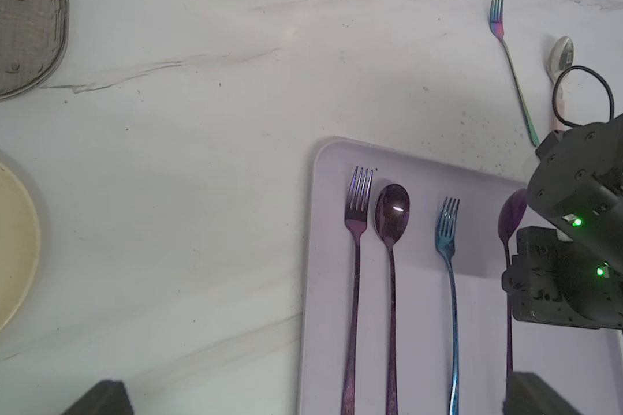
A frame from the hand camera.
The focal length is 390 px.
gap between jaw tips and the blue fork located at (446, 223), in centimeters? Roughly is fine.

35 centimeters

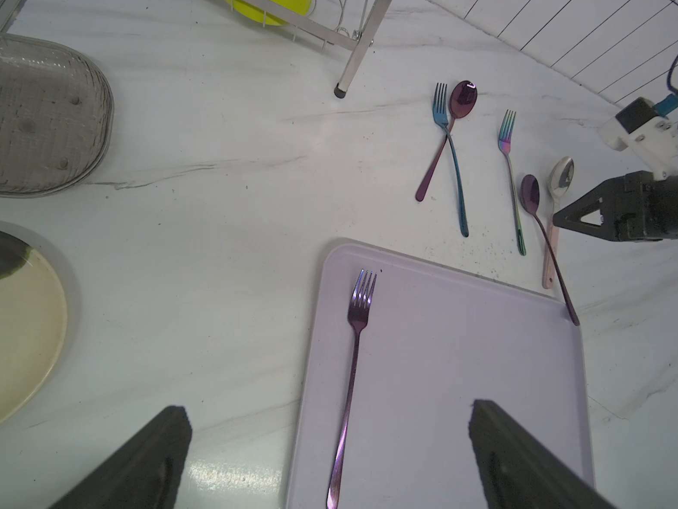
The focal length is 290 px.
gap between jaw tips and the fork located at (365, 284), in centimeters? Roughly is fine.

24 centimeters

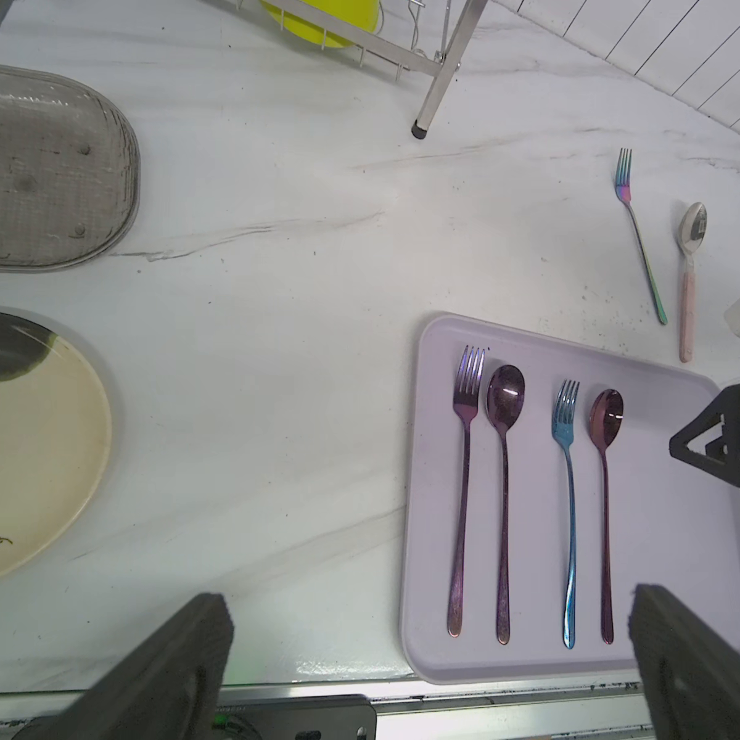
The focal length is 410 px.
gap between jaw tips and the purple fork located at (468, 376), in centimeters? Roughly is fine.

29 centimeters

